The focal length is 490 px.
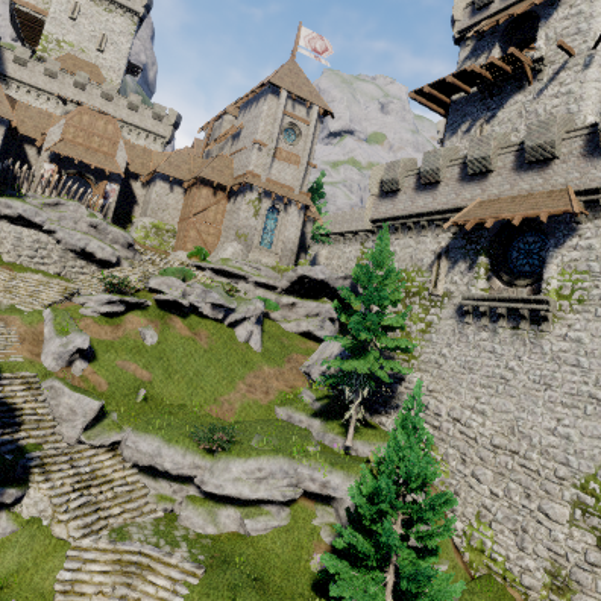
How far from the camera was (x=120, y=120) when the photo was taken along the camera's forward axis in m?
51.3

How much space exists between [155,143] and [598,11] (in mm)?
44498

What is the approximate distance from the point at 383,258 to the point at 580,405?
9863 mm

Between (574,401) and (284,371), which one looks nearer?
(574,401)

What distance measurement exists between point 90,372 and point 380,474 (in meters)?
14.8

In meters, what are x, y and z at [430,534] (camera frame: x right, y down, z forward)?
(3.48, 6.32, 14.20)

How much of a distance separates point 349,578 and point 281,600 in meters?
2.84

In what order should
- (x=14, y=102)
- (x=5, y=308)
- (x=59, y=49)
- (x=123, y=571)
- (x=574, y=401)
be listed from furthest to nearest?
(x=59, y=49)
(x=14, y=102)
(x=5, y=308)
(x=574, y=401)
(x=123, y=571)

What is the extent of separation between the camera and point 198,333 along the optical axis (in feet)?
94.7

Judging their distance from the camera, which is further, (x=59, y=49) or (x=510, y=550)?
(x=59, y=49)

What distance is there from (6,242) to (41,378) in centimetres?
1180

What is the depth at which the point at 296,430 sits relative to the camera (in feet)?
77.1

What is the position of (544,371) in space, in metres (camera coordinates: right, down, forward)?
(9.38, 2.62, 19.86)

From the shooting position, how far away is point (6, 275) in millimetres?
26571

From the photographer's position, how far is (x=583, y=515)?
17.9 m

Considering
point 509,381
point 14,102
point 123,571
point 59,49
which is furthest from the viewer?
point 59,49

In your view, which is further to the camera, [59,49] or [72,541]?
[59,49]

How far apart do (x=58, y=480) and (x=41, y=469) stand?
2.36ft

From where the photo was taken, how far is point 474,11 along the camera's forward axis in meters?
33.5

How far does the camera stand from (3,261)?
27775 millimetres

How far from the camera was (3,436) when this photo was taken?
1736 cm

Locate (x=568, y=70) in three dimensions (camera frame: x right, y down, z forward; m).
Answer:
(15.05, -13.08, 27.35)

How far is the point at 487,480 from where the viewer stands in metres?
20.4
